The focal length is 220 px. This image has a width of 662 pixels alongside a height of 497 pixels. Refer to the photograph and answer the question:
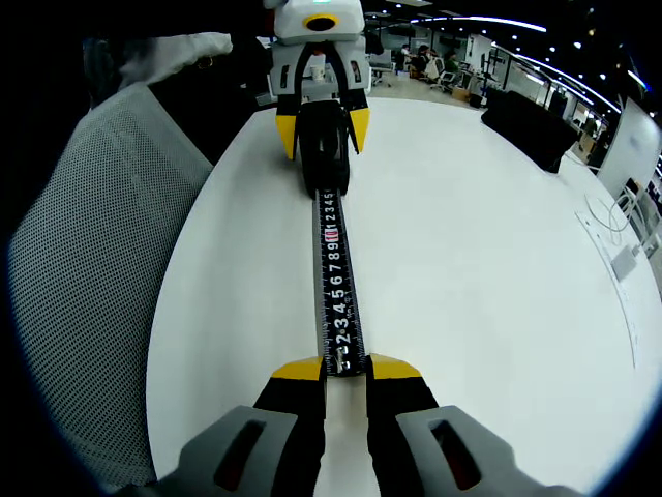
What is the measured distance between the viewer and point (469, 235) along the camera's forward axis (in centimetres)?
17.9

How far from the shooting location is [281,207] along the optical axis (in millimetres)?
208

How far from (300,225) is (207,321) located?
11.4 cm

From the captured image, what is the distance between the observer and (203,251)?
0.181 metres

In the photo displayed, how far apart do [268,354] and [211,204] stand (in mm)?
188

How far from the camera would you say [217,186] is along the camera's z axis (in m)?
0.243

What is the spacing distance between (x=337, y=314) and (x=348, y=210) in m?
0.102

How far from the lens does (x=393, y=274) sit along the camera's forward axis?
0.159 metres

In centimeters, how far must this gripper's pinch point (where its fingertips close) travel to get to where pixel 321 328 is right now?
2.3

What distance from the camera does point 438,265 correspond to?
0.162 metres

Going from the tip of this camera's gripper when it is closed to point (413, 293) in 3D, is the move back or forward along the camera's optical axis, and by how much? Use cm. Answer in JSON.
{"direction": "forward", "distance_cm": 2.4}

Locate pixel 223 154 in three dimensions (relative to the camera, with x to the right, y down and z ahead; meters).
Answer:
(-0.192, -0.165, 0.300)

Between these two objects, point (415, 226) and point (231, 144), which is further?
point (231, 144)

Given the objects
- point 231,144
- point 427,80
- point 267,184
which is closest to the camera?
point 267,184

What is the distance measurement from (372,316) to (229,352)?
0.103 metres

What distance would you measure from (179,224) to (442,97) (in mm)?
4307

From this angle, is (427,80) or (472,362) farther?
(427,80)

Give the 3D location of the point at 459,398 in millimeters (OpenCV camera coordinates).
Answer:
(76, 91, 102)

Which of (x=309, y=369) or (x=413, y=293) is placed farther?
(x=413, y=293)

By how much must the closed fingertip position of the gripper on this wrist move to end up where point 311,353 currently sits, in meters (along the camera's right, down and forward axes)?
(-0.022, 0.001, 0.003)

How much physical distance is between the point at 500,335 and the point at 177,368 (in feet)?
0.799

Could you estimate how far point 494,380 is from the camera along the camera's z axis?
0.342 ft

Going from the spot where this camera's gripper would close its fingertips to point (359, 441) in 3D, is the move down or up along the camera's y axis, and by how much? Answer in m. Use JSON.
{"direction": "down", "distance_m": 0.047}

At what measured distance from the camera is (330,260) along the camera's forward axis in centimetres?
15.6

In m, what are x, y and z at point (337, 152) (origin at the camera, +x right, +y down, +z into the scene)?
(-0.002, -0.088, 0.176)

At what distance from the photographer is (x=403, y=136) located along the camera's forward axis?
30.0cm

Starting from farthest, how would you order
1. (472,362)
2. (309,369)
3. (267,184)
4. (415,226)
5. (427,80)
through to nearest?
(427,80)
(267,184)
(415,226)
(472,362)
(309,369)
